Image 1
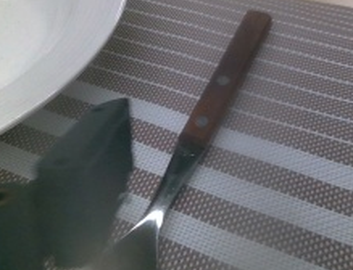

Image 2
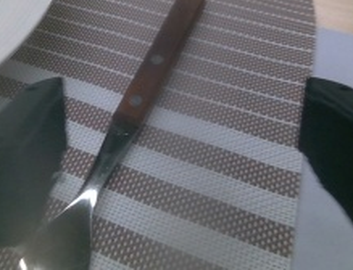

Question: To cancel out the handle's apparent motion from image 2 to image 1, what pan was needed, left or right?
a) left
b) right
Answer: b

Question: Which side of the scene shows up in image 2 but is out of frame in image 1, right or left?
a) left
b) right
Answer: b

